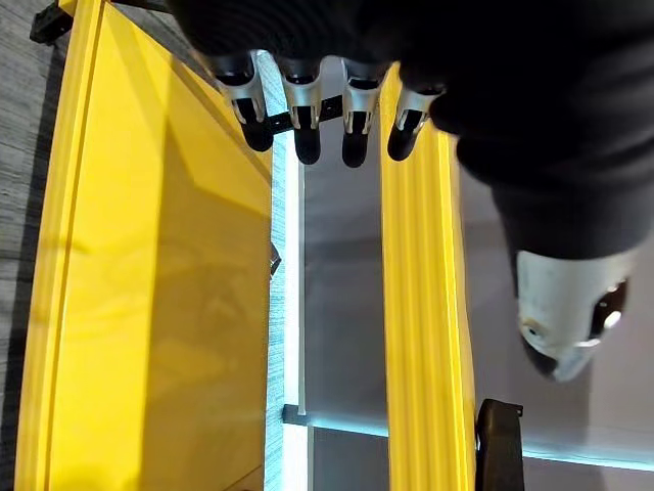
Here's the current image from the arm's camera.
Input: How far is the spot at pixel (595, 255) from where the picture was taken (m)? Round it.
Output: About 0.07 m.
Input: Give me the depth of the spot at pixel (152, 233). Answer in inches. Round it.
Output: 20 in.
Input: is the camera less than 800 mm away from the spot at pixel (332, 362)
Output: Nope.
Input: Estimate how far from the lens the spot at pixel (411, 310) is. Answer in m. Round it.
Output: Looks like 0.25 m.
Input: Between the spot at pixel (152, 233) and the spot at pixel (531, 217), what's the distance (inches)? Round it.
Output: Roughly 22 in in a straight line.
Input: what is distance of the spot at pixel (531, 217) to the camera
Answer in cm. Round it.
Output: About 7 cm.
